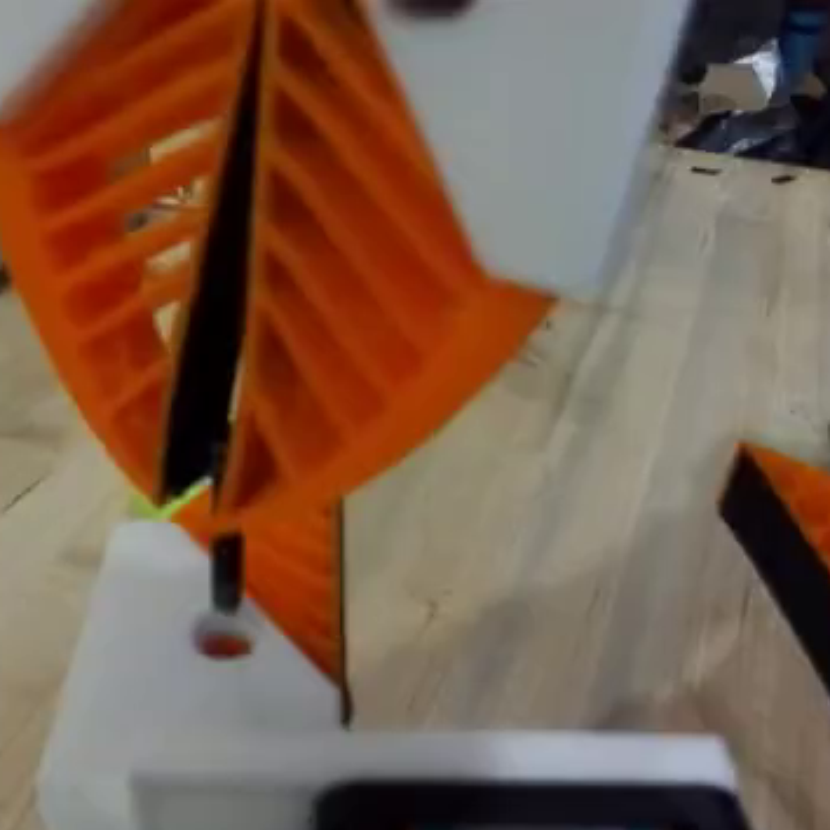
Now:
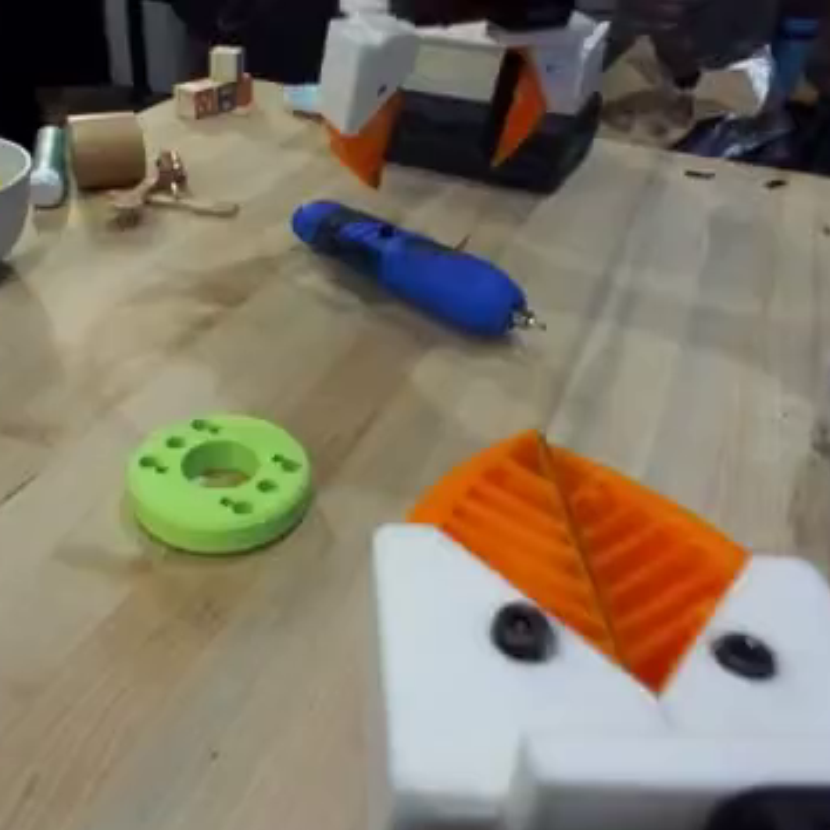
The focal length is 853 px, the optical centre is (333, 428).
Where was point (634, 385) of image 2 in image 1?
[640, 383]
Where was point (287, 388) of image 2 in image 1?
hidden
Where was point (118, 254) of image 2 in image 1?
hidden
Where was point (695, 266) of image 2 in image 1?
[701, 262]
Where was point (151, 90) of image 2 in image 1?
hidden
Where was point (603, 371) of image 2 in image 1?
[609, 369]
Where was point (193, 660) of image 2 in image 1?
hidden
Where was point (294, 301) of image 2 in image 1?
hidden
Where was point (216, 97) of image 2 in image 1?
hidden
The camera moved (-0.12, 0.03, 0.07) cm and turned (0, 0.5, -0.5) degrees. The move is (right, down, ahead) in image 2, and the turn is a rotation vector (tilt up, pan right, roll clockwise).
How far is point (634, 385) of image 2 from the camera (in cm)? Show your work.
Same point in image 1: (640, 383)
Lens distortion: small
Corrected for the turn = (640, 383) rotated by (0, -0.5, 0.5) degrees = (632, 386)
Shift in x = 632 - 634 = -2 px, too small to triangulate
Depth by eye ≈ 52.4 cm
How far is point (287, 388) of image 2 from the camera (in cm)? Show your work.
Same point in image 1: hidden, so can't triangulate
Depth by eye ≈ 50.8 cm
